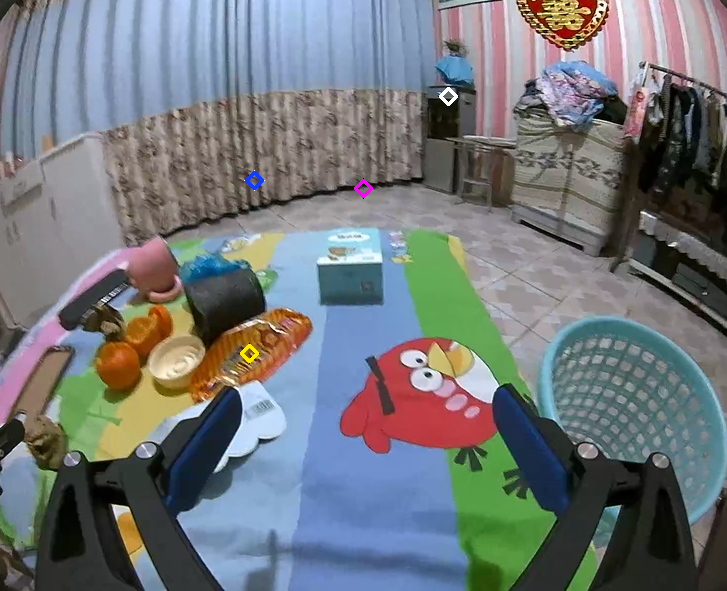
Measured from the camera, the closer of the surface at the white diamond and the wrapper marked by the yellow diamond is the wrapper marked by the yellow diamond.
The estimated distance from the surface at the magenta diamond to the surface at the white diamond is 1.2 m.
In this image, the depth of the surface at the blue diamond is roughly 2.2 m.
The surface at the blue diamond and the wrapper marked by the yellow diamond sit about 2.3 m from each other.
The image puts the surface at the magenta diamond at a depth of 2.8 m.
